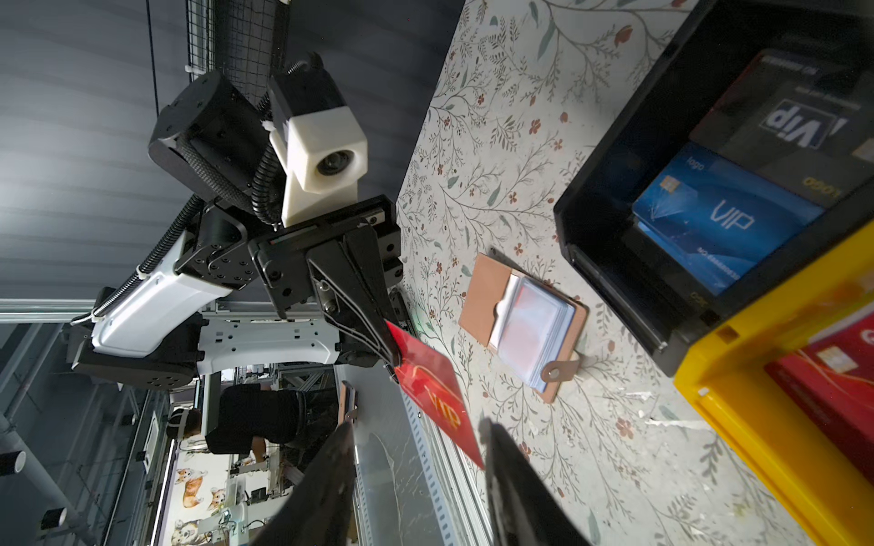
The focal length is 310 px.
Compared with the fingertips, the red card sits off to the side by 0.5cm right.
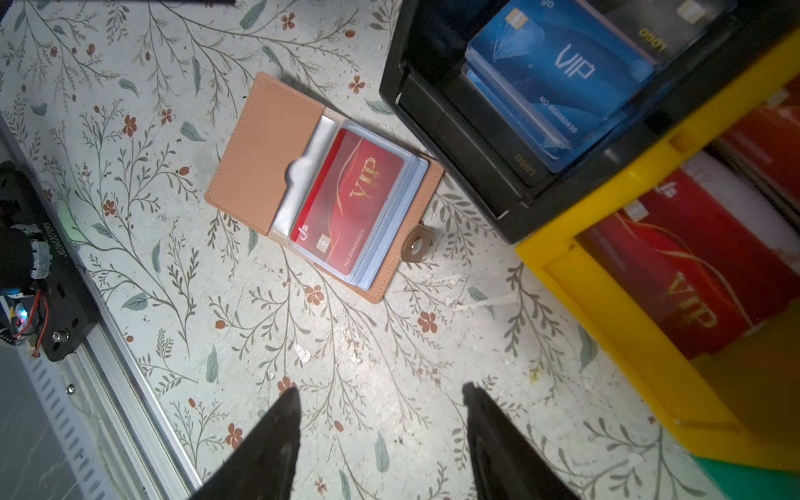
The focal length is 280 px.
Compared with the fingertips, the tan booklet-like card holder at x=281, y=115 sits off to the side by 8.4cm left.
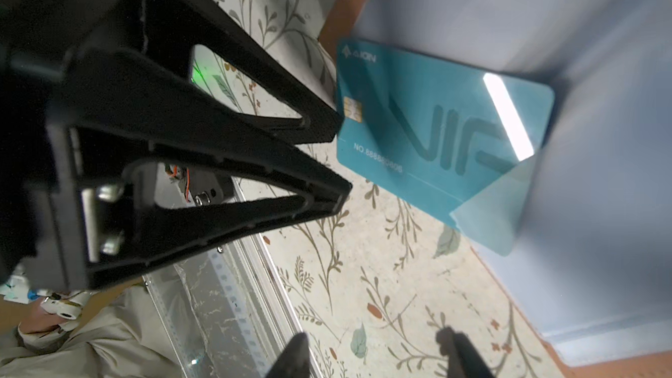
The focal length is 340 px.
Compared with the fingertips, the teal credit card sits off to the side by 2.0cm right.
